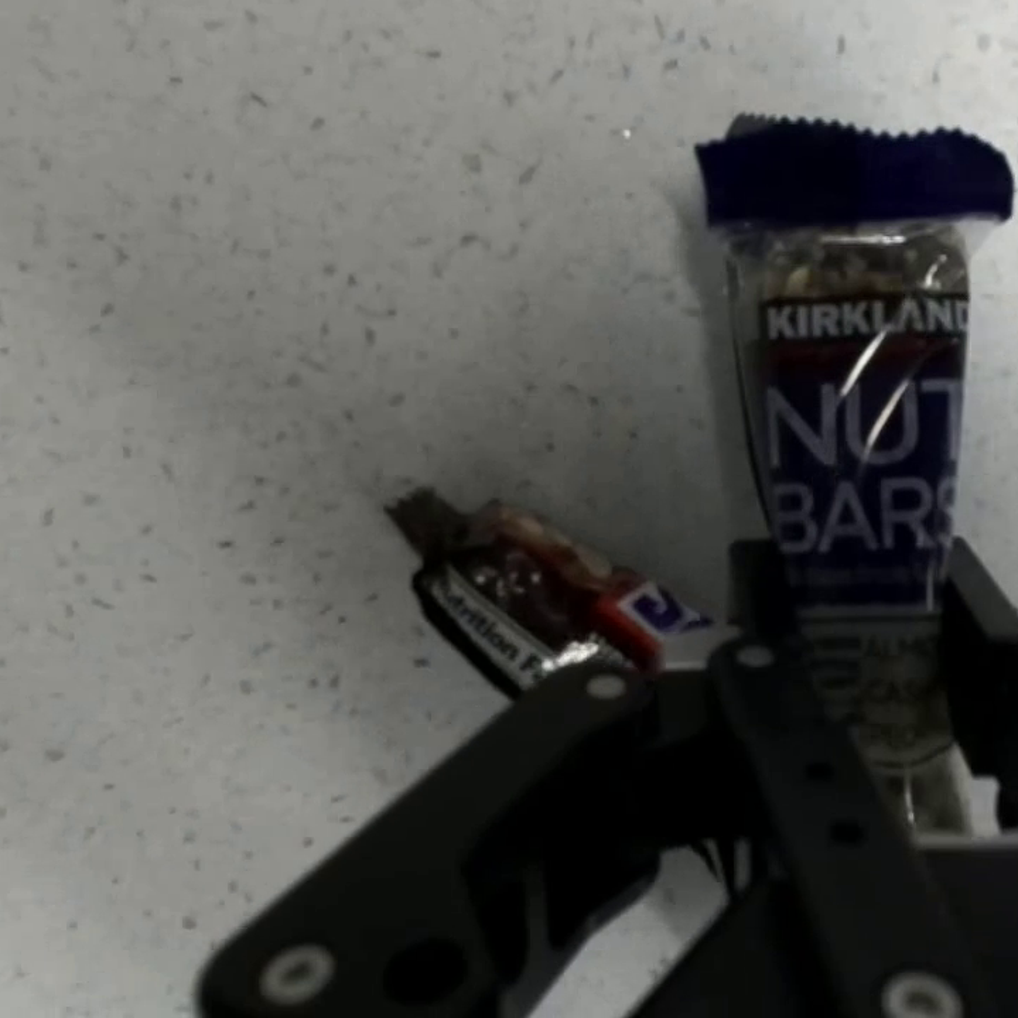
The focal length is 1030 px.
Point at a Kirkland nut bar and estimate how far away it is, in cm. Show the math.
Location: (537, 605)
Edges: (490, 679), (569, 539)
Span in pixels = sqrt((569 - 490)^2 + (679 - 539)^2) = 161 px
Actual span: about 2.7 cm
Distance = focal length * actual span / span in pixels = 1030 * 2.7 / 161 = 17.3 cm
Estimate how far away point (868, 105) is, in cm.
17.4
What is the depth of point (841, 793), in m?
0.093
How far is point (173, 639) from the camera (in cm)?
20.6
